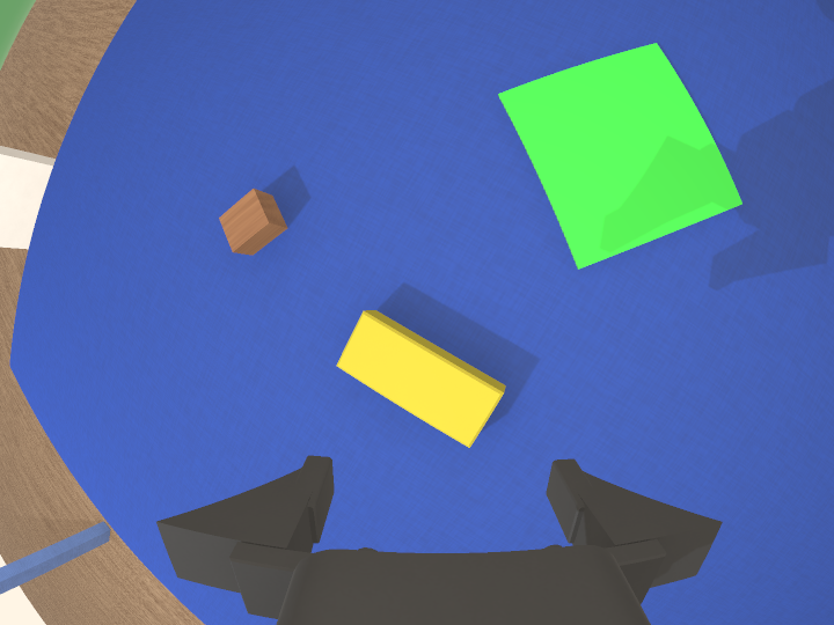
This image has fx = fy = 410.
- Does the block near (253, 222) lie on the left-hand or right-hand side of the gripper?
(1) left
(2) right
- (1)
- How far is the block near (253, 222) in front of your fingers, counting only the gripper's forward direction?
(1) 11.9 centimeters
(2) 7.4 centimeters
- (1)
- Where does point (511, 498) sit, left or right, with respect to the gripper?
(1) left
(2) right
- (2)
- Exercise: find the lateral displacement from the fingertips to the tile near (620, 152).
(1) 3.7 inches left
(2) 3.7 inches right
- (2)
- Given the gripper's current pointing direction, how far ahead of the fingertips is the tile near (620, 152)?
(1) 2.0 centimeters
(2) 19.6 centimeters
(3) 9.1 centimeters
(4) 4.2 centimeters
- (3)
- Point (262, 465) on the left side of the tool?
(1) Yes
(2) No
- (1)
